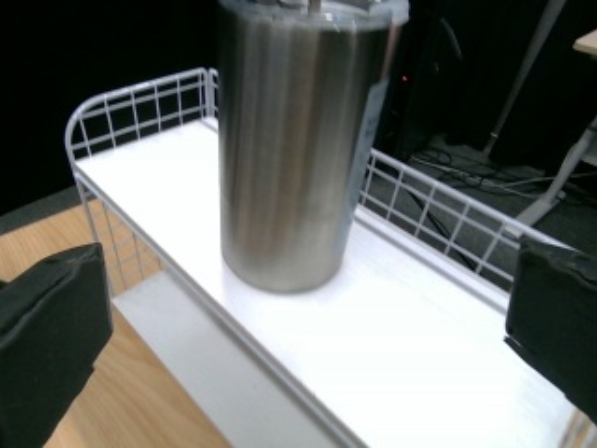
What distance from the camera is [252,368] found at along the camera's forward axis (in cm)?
41.7

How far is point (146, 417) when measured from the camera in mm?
379

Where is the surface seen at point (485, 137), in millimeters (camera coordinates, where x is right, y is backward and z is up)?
(996, -2228, 464)

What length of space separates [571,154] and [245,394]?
1.79 meters

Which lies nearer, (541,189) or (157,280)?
(157,280)

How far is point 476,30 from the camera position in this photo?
1.96 meters

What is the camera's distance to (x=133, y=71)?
1.41 m

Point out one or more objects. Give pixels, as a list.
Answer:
- tumbler (293, 148)

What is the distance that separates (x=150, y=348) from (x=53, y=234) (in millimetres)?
253

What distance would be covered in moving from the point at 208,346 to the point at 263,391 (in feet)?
0.26

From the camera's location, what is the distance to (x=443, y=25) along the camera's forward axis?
1.68m

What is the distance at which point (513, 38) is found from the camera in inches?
76.79

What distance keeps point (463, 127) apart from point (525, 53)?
445mm

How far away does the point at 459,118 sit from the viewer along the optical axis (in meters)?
2.22

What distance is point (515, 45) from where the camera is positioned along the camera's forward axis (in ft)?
6.43

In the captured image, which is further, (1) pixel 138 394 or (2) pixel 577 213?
(2) pixel 577 213

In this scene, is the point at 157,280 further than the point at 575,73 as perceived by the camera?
No

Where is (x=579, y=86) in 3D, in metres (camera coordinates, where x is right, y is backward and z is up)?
(1.250, -1.885, 0.614)
